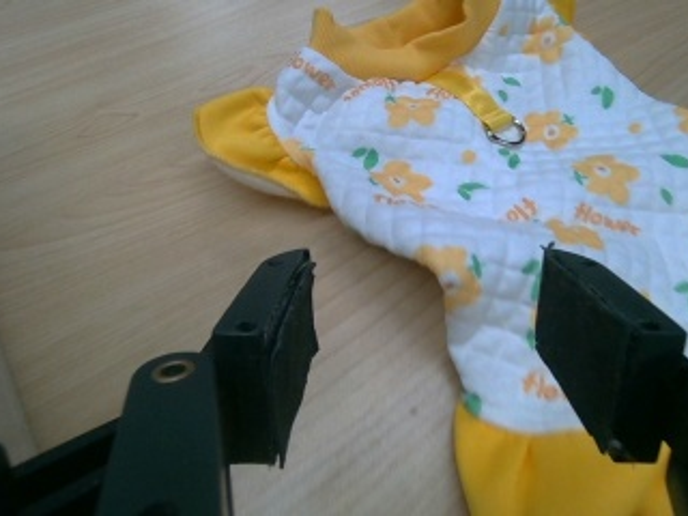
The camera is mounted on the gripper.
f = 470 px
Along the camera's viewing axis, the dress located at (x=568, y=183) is 20.3 cm out.
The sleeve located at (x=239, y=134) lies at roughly 20.8 cm from the camera.
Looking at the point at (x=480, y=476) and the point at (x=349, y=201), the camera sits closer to the point at (x=480, y=476).
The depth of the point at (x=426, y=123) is 21.9 cm.
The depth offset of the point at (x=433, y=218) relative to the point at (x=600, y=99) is -6.5 cm.
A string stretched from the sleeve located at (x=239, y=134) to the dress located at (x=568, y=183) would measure 14.8 cm.
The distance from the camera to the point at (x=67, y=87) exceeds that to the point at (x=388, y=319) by 9.4 cm.
